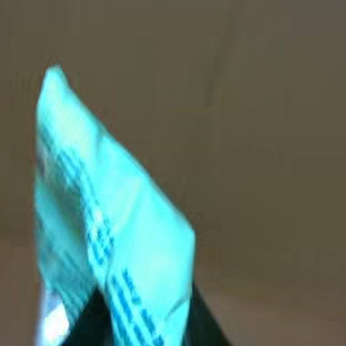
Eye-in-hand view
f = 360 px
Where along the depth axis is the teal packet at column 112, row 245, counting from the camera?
about 7.9 cm
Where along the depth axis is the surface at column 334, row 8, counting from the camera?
about 29.4 cm
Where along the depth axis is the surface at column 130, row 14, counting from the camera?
about 33.0 cm
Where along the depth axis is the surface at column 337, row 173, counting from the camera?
about 40.0 cm
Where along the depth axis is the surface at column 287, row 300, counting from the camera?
about 46.1 cm
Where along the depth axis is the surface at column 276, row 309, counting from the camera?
about 44.9 cm
